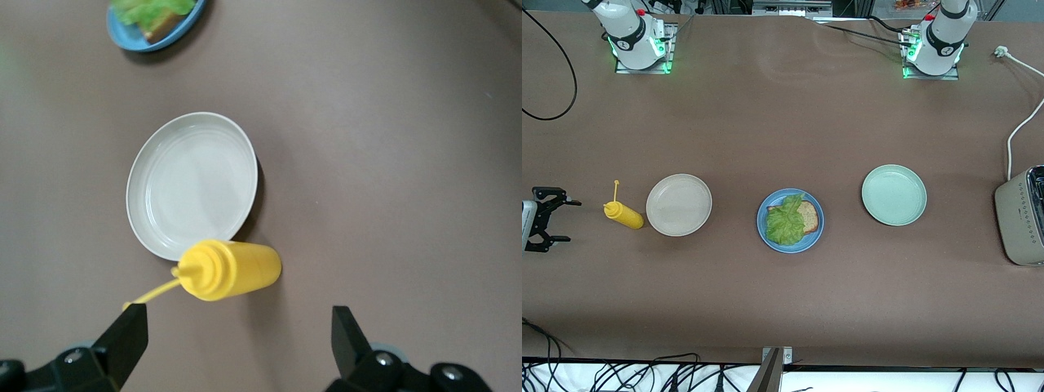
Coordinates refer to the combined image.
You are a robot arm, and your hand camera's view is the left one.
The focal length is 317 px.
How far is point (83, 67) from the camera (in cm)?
57.7
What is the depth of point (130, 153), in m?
0.485
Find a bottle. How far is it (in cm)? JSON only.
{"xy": [231, 269], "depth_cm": 24.6}
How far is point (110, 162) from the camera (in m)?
0.497
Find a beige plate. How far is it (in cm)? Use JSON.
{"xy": [195, 184], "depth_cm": 42.1}
